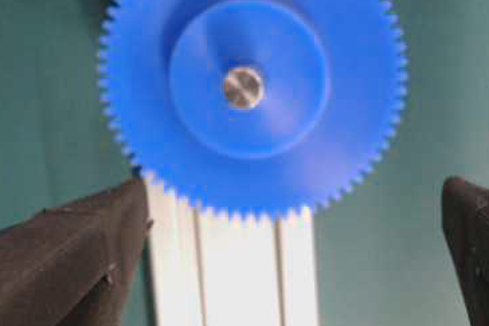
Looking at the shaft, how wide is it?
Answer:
I'd put it at 0.012 m.
